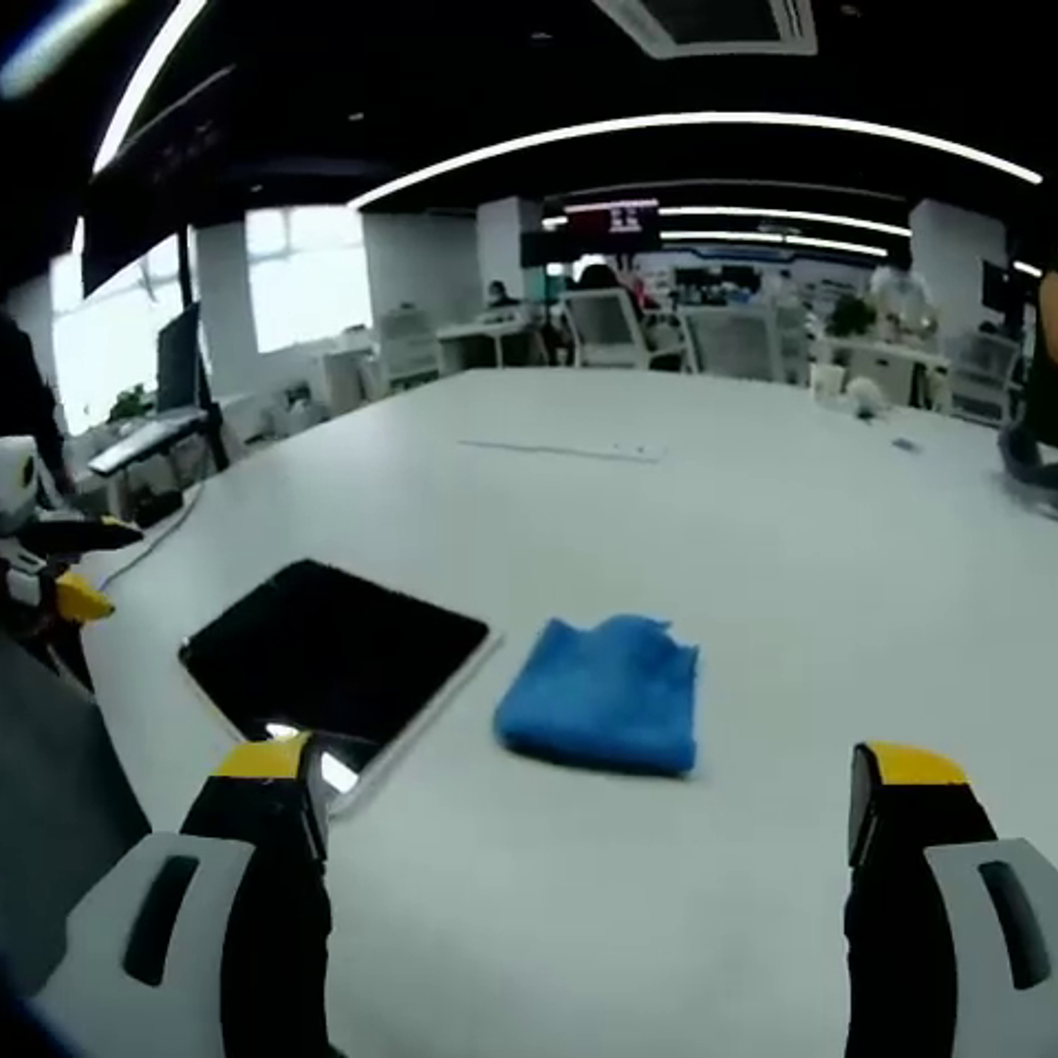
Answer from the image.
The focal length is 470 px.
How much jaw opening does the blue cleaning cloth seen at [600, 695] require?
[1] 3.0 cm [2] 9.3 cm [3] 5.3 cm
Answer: 2
